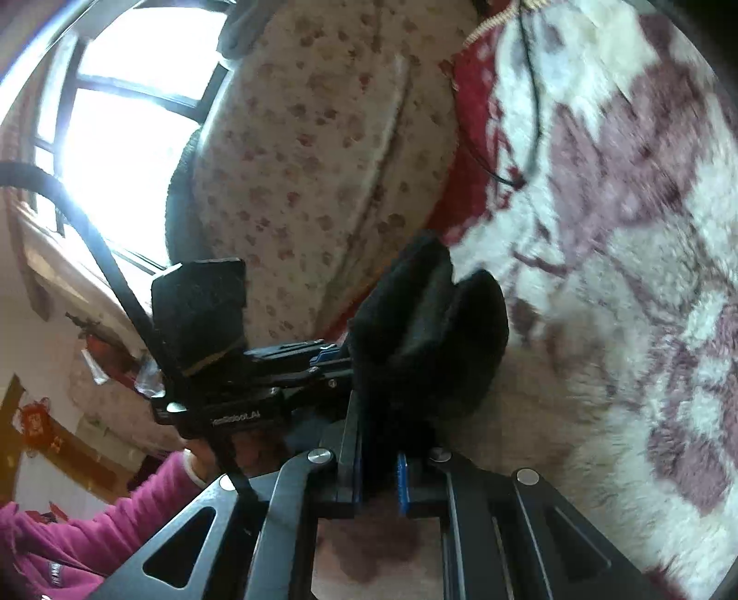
Quick check: how far is the point at column 335, row 175 from the point at column 268, row 390 (centimeters)? Roughly is fine. Just the number.
Answer: 40
How much greater is the camera distance to the point at column 335, row 175 than to the point at column 268, row 390 (centimeters)? Roughly is fine. Just the number.
Answer: 28
Which of these is closer to the viewer: the point at column 525, row 171 or the point at column 141, row 237?
Answer: point at column 525, row 171
Determine whether the point at column 586, row 470 is positioned at a distance of less than 5 cm from the camera. (Y/N)
Answer: N.
